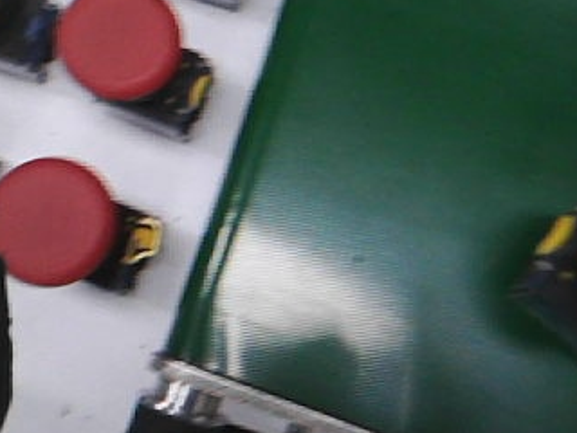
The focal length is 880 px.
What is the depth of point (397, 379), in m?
0.249
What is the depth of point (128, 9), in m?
0.267
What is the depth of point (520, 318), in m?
0.253
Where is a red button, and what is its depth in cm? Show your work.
Pixel: (51, 215)
Edges: (11, 171), (90, 271)
Size in the image = √((90 - 11)² + (271 - 171)²) = 127 px
Actual size ≈ 3.8 cm
Depth = focal length · actual size / size in the image = 880 · 3.8 / 127 = 26.3 cm
